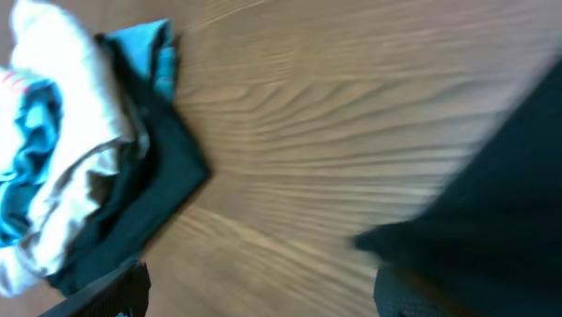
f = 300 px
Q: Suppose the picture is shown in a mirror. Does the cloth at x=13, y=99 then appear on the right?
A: Yes
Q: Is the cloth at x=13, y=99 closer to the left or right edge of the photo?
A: Left
